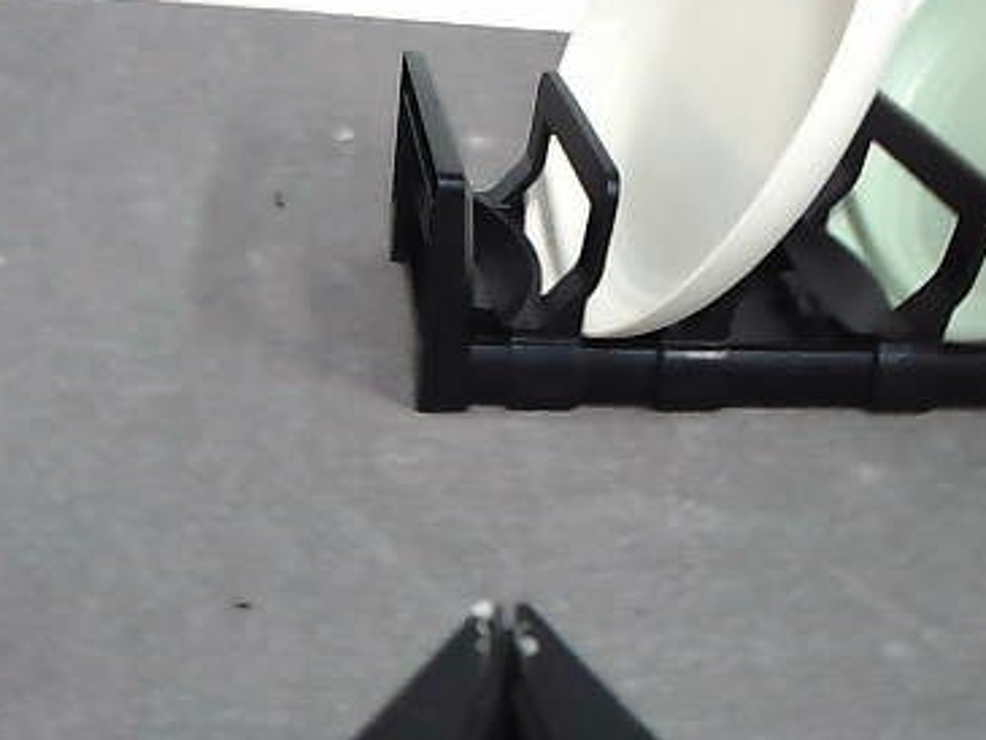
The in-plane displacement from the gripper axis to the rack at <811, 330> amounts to 109 millimeters to the right and 58 millimeters down.
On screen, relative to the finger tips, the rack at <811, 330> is higher.
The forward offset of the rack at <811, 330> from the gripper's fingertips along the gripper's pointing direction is 301 millimeters.
